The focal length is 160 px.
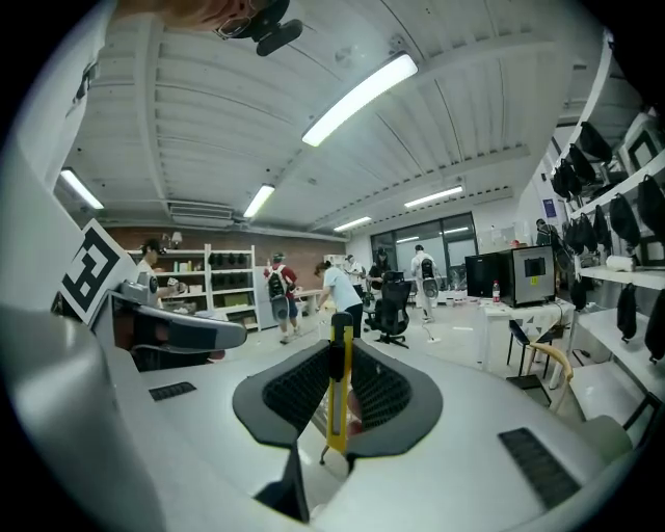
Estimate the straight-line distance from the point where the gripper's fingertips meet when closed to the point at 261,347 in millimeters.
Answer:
3058

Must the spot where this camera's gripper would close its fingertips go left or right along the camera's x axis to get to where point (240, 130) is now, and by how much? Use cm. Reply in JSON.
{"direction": "left", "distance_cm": 113.3}

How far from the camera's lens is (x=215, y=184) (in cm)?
218.5

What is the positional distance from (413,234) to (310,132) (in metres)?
4.43

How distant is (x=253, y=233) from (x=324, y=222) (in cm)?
205.5

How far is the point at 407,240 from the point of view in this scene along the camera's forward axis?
4868 mm

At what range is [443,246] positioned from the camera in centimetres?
407.9

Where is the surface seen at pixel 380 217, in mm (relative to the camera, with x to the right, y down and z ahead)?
(1418, -1536, 4961)

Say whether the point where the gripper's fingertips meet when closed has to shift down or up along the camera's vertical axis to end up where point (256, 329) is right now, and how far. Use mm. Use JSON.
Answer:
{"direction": "down", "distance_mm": 1525}

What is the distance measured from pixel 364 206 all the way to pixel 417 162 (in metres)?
1.54

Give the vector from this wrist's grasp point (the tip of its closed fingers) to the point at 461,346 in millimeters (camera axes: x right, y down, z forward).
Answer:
(1707, 1077, 1565)

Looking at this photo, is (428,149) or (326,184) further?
(326,184)

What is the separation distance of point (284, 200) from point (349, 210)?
1.59 m

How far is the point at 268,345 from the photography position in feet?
8.36

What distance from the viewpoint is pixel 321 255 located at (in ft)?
18.16

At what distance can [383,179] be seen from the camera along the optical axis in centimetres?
273.3

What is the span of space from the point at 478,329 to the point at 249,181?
15.060 ft

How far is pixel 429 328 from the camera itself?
2.52m

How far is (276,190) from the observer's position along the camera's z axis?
2.44 metres

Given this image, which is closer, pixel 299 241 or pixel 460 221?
pixel 460 221

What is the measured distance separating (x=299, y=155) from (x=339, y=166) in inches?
28.18

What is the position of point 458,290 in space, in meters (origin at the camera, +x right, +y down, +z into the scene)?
(3.287, 0.714, 3.624)

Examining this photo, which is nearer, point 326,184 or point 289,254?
point 326,184

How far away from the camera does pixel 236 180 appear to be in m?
2.23

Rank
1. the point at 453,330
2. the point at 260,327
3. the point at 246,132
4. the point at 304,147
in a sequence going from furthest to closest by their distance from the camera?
the point at 260,327 → the point at 453,330 → the point at 304,147 → the point at 246,132

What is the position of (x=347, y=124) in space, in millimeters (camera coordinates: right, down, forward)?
(114, -1646, 1479)

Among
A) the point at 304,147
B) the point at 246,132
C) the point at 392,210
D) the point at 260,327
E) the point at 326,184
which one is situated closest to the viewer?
the point at 246,132
